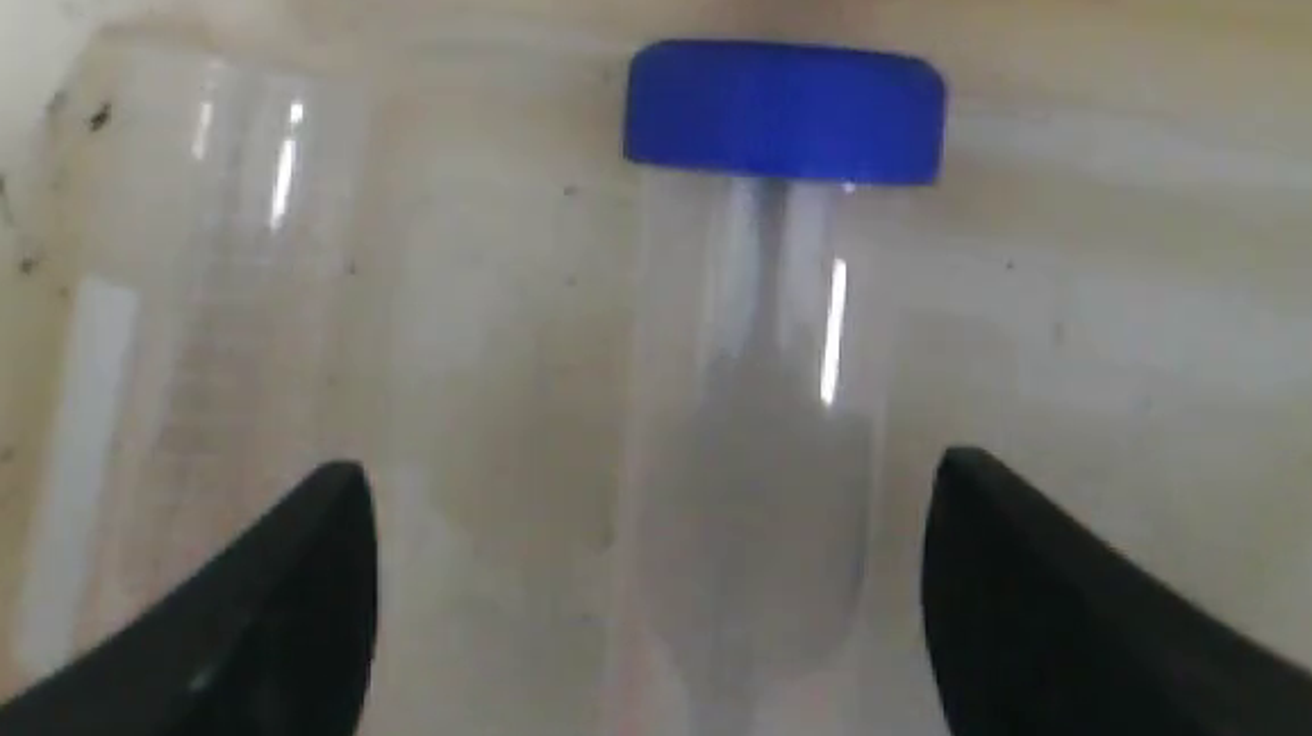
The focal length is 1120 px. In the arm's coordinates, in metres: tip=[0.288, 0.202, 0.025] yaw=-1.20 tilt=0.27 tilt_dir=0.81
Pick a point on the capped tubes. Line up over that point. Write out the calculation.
Capped tubes: at (758, 425)
Going straight down, the gripper lands at: (666, 467)
Offset right in the image ≈ 0.012 m
Offset up in the image ≈ 0.006 m
Image right, in the arm's axes = (cos(yaw), sin(yaw)) = (cos(-1.20), sin(-1.20)) = (0.362, -0.932)
Image up, in the arm's axes = (-sin(yaw), cos(yaw)) = (0.932, 0.362)
Move = offset right · image right + offset up · image up = 0.012 · (0.362, -0.932) + 0.006 · (0.932, 0.362) = (0.010, -0.009) m
Target = tip + move = (0.288, 0.202) + (0.010, -0.009) = (0.298, 0.193) m
Length of the move = √(0.010² + (-0.009)²) = 0.013 m
Lined up before the move (within 0.02 m)? 0.013 < 0.02, so yes
